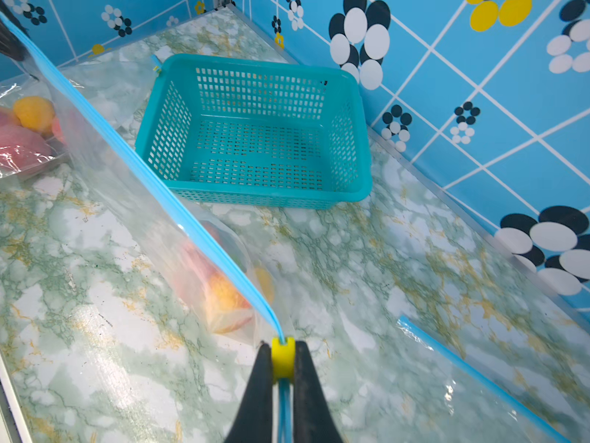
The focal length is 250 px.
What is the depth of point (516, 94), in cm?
35.9
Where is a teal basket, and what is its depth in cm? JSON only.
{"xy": [252, 133], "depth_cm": 52.8}
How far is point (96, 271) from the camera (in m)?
0.384
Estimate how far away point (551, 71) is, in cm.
32.1
